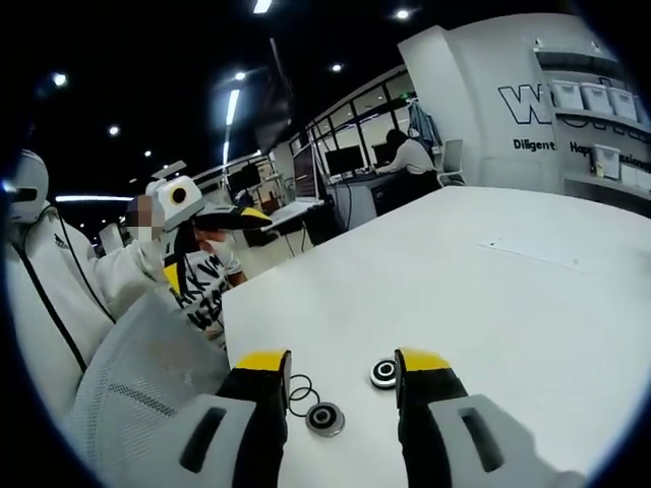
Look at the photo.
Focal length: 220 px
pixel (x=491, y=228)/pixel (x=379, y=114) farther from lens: Pixel (x=379, y=114)
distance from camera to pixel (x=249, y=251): 3.6 m
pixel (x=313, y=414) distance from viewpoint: 0.2 m
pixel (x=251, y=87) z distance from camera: 2.4 m
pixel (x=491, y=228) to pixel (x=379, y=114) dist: 3.8 m
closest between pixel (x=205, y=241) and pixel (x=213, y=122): Pixel (x=205, y=241)
